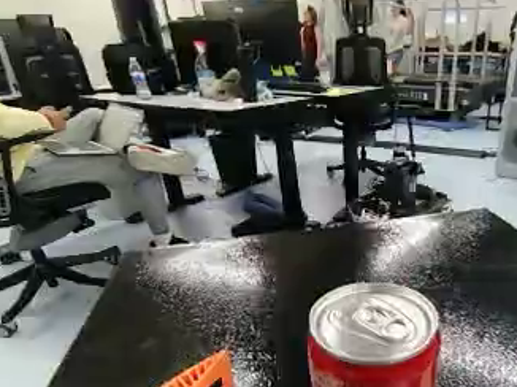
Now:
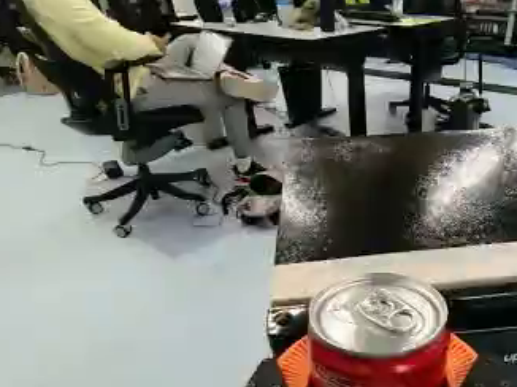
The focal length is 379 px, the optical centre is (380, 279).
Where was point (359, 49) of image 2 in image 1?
[284, 119]
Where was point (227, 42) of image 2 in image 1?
[138, 114]
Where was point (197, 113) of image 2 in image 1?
[102, 190]
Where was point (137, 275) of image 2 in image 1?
[18, 385]
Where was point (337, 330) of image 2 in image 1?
moved
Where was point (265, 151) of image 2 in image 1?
[192, 223]
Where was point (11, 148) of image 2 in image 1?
out of view
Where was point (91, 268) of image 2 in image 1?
out of view
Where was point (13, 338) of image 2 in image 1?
out of view
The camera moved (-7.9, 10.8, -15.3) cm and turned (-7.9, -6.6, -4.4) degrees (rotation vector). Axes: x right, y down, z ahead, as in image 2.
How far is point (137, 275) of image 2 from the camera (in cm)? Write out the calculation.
Match in image 1: (18, 385)
Lens distortion: too large to triangulate
Depth by eye ~ 162.6 cm
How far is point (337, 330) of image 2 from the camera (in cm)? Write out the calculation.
Match in image 1: it moved, so can't triangulate
Depth by eye ~ 13.6 cm
